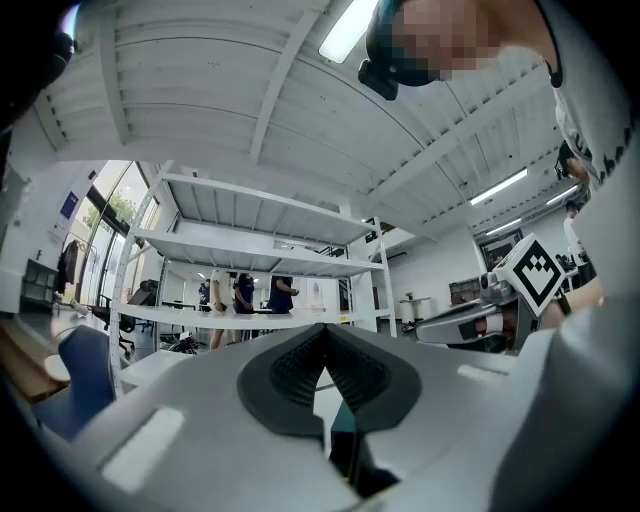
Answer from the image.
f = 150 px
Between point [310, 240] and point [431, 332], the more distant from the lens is point [310, 240].
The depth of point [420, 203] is 272 centimetres.
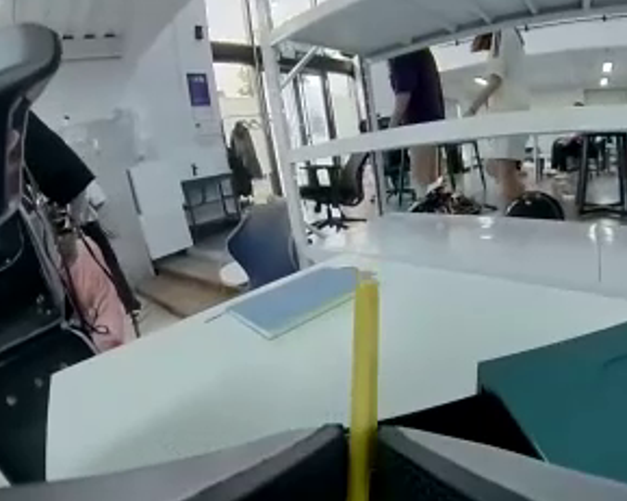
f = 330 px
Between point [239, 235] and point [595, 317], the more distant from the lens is point [239, 235].
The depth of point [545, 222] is 107 centimetres.
